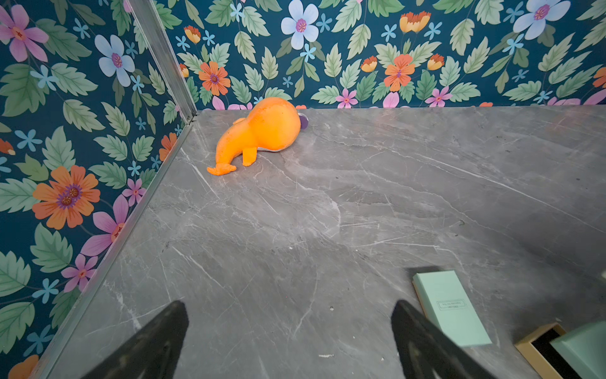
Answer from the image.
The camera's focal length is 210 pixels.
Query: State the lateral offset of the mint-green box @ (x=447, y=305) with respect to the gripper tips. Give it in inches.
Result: Lining my fingers up with the mint-green box @ (x=447, y=305) takes a sideways move of 7.5 inches to the right.
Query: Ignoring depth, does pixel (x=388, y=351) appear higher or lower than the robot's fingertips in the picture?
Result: Pixel (x=388, y=351) is lower in the picture.
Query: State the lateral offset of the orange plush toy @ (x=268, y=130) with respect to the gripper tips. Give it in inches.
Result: Lining my fingers up with the orange plush toy @ (x=268, y=130) takes a sideways move of 2.0 inches to the left.
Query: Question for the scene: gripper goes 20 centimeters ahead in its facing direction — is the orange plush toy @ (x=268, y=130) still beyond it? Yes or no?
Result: yes
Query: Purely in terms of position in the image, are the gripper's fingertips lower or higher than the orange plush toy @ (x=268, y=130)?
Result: In the image, the gripper's fingertips appear lower than the orange plush toy @ (x=268, y=130).
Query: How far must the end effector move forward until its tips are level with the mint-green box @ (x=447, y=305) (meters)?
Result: Depth-wise, along the approach, the mint-green box @ (x=447, y=305) lies in front of the fingers by 0.113 meters.
